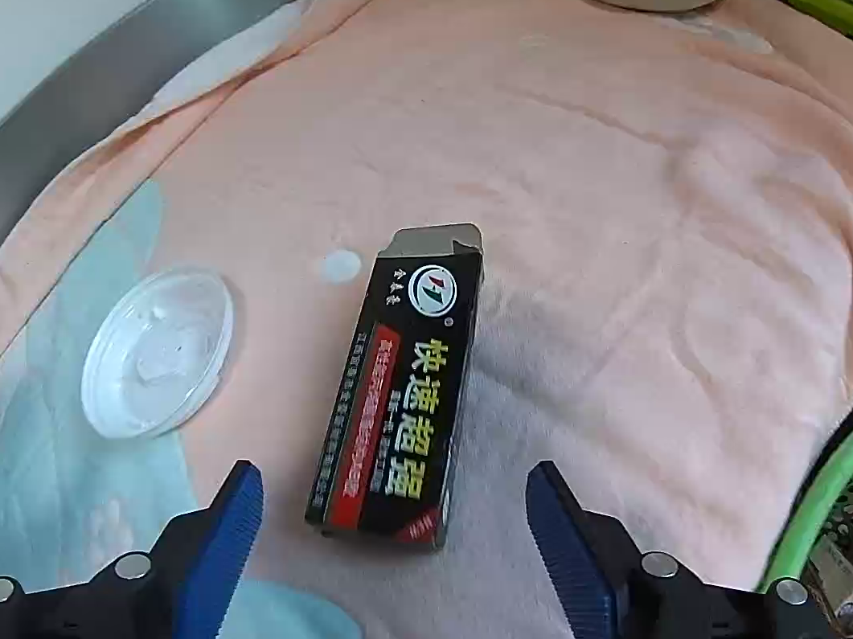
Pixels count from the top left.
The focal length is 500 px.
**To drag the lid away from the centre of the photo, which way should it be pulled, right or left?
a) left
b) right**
a

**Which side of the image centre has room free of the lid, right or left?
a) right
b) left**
a

